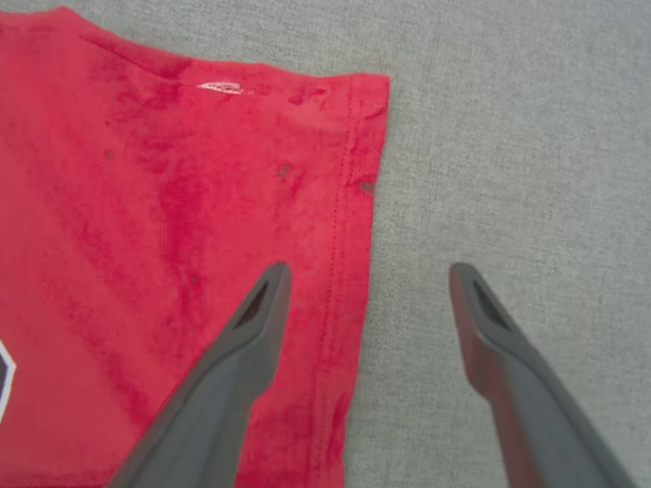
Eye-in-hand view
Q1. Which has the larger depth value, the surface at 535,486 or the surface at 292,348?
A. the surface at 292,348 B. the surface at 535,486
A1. A. the surface at 292,348

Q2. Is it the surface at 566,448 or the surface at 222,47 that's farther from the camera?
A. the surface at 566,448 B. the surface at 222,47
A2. B. the surface at 222,47

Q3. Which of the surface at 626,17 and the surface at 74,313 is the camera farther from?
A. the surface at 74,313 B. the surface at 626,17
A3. B. the surface at 626,17

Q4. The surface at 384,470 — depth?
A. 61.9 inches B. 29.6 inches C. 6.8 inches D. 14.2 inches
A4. C. 6.8 inches

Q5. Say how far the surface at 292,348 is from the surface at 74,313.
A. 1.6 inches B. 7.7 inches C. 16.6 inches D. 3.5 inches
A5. D. 3.5 inches

